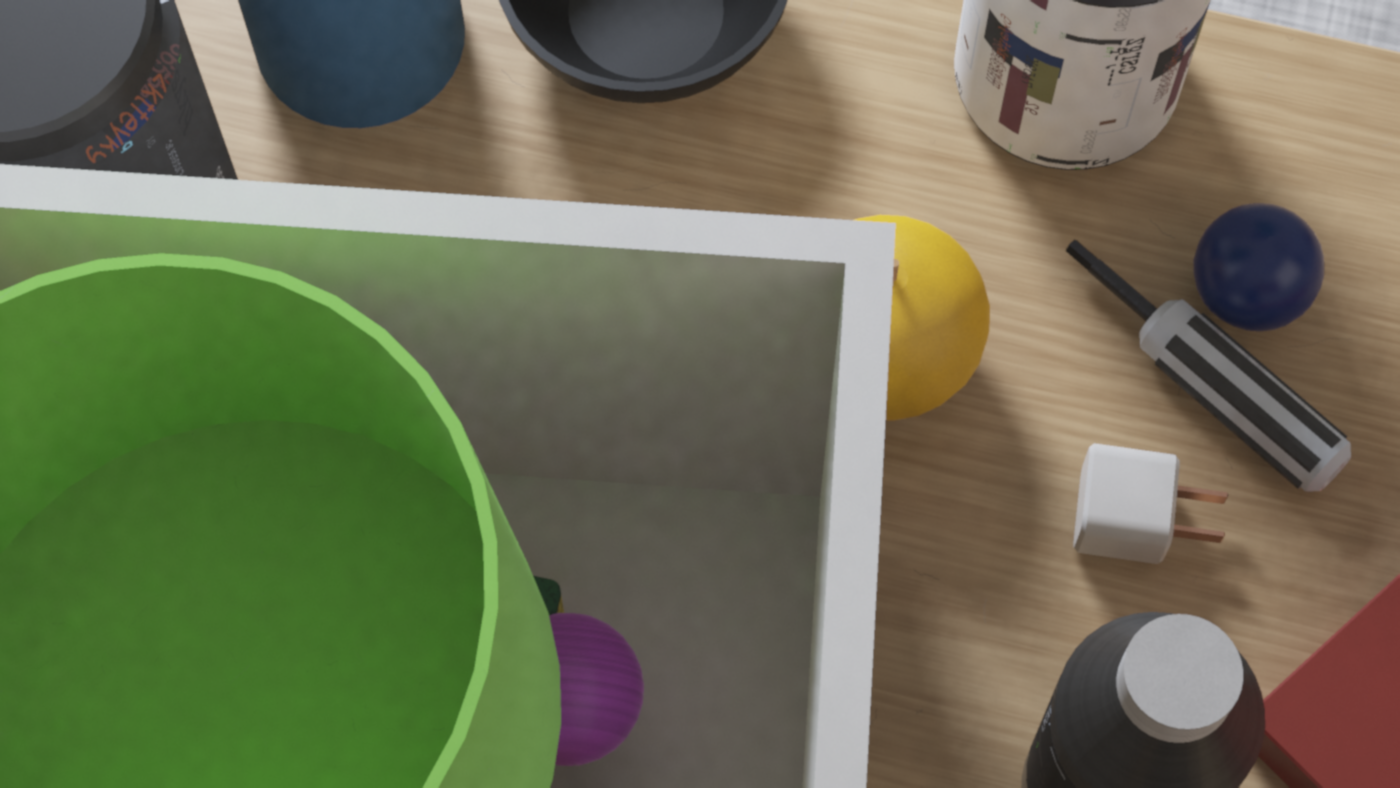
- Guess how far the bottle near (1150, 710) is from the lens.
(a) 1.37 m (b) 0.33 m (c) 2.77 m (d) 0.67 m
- d
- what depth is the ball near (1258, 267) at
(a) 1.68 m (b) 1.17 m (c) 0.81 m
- c
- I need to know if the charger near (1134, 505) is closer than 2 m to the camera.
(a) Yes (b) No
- a
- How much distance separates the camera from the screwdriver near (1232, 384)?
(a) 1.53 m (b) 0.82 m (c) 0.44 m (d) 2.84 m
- b
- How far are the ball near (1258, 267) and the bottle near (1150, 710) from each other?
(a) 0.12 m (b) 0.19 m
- b
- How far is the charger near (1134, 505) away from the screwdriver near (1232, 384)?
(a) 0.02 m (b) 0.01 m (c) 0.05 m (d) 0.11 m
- c
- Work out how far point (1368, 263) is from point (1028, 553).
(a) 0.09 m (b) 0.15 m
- b
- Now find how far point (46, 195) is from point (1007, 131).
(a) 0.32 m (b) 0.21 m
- a
